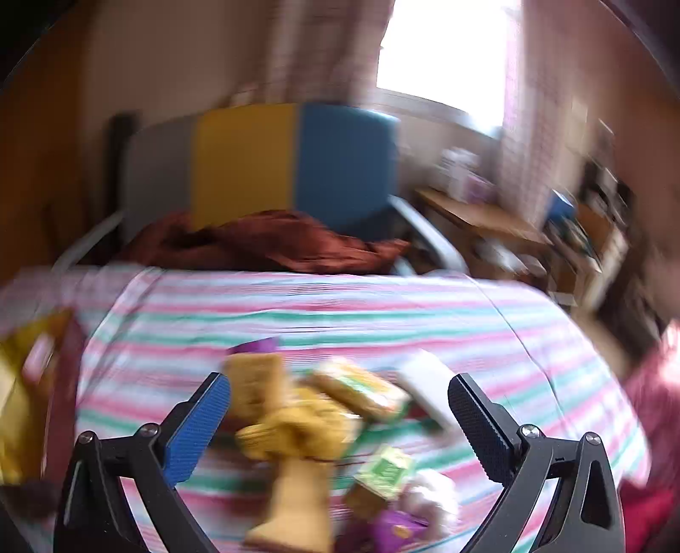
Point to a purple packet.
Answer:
(395, 528)

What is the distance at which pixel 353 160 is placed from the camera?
86.0cm

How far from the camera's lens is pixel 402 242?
26.11 inches

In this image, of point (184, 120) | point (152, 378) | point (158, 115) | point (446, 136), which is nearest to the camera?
point (152, 378)

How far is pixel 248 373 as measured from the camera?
0.751ft

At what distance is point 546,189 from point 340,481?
1.701 meters

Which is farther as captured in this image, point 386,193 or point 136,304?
point 386,193

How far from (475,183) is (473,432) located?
1.326 metres

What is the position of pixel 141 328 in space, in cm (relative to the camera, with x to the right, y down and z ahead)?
(-29.1, 4.5, 30.4)

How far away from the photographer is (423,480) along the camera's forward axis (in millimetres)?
175

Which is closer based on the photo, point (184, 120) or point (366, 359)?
point (366, 359)

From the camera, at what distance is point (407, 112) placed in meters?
1.017

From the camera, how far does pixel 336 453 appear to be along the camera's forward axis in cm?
17.9

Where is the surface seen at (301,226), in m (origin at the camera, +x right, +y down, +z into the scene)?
(-0.082, -0.156, 0.558)

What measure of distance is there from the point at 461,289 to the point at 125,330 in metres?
0.597

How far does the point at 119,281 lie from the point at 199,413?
49.4cm

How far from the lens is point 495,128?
1.053 m

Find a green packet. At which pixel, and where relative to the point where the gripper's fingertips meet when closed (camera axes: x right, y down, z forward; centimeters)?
(387, 468), offset (3.6, 9.4, 3.7)

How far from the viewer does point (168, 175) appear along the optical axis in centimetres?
77.0
